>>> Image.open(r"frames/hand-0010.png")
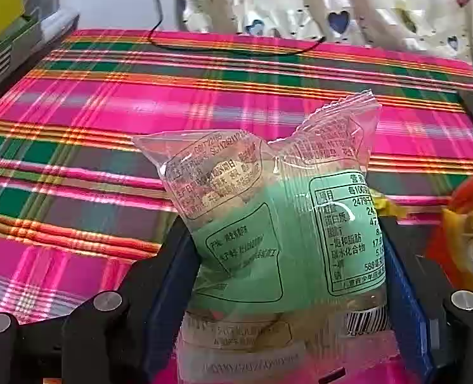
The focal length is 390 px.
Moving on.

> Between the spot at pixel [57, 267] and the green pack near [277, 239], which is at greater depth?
spot at pixel [57, 267]
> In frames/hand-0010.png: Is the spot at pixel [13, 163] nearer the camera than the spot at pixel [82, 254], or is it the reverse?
spot at pixel [82, 254]
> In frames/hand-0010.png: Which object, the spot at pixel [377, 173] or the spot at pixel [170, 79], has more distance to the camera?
spot at pixel [170, 79]
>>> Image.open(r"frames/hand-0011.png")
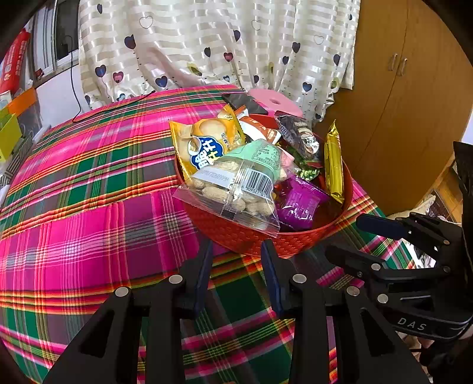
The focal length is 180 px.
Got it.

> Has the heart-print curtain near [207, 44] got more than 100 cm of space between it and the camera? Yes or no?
No.
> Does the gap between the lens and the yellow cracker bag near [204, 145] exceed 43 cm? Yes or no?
No.
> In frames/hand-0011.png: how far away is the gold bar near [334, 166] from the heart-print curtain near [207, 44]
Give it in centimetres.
66.3
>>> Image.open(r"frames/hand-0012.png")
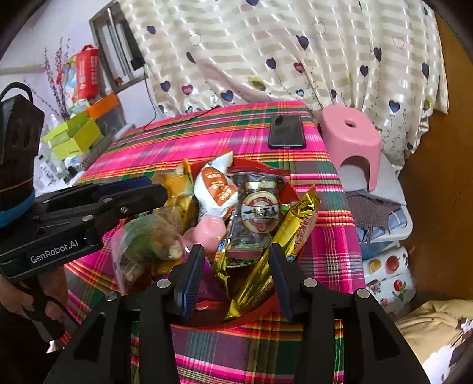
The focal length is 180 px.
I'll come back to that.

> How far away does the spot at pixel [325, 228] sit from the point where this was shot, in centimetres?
20.4
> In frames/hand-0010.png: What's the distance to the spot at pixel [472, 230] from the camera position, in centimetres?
23.4
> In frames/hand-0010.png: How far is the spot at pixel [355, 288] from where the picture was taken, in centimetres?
9.7
